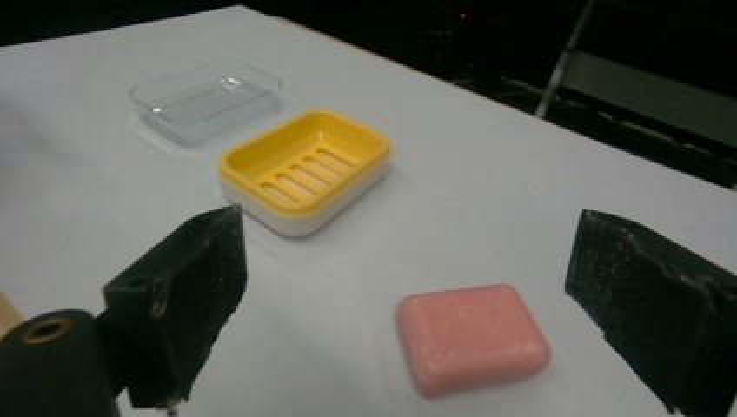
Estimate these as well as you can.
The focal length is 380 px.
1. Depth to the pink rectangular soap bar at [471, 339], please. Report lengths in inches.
That's 8.1 in.
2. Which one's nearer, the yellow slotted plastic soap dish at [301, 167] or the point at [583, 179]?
The yellow slotted plastic soap dish at [301, 167], by the look of it.
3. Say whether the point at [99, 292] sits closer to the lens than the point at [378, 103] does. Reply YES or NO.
YES
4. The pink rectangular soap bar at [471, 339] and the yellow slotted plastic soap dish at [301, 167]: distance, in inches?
My estimate is 7.9 in.
